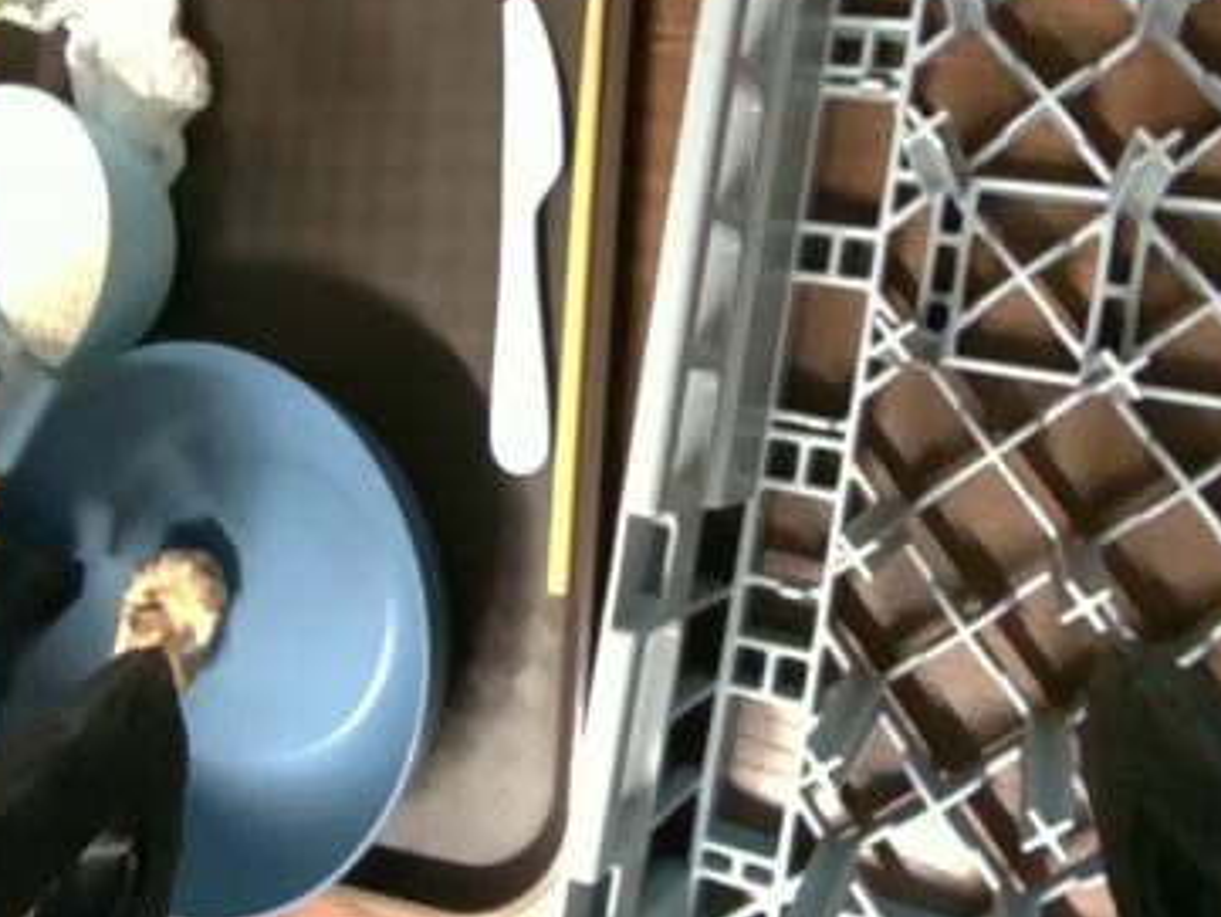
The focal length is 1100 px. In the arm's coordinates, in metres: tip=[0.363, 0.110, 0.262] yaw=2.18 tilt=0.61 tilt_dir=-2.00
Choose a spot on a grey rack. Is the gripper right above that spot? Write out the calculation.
Grey rack: pixel (1209, 289)
Going straight down, the gripper lands at: (928, 518)
Offset right in the image ~ 0.080 m
Offset up in the image ~ 0.067 m
Image right, in the arm's axes = (cos(yaw), sin(yaw)) = (cos(2.18), sin(2.18)) = (-0.572, 0.820)
Image up, in the arm's axes = (-sin(yaw), cos(yaw)) = (-0.820, -0.572)
Move = offset right * image right + offset up * image up = 0.080 * (-0.572, 0.820) + 0.067 * (-0.820, -0.572) = (-0.101, 0.027) m
Goal = tip + move = (0.363, 0.110) + (-0.101, 0.027) = (0.262, 0.137) m
Length of the move = sqrt((-0.101)**2 + 0.027**2) = 0.105 m
Lined up (within 0.02 m)? 0.105 >= 0.02, so no
